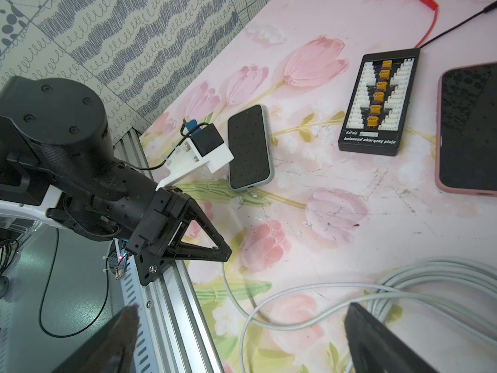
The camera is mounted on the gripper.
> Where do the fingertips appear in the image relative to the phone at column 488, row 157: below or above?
Below
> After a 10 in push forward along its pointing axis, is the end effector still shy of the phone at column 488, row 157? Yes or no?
No
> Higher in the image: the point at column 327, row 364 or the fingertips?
The fingertips
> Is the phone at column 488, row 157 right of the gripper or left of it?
Right
